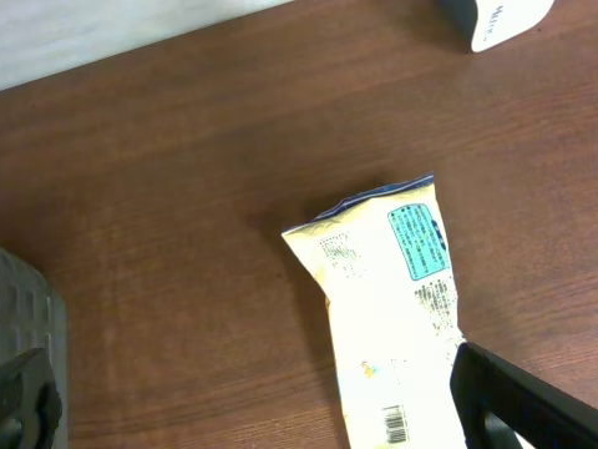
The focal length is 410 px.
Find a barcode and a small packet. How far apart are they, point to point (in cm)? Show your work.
Barcode: pixel (394, 412), depth: about 30.5 cm
Small packet: pixel (369, 248), depth: about 32.4 cm
Difference across the image: about 12.4 cm
Depth difference = 32.4 - 30.5 = 1.9 cm
Total distance = sqrt(difference across the image^2 + depth difference^2) = sqrt(12.4^2 + 1.9^2) = 12.5 cm
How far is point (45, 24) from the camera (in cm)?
44.4
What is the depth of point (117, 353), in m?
0.367
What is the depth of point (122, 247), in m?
0.403
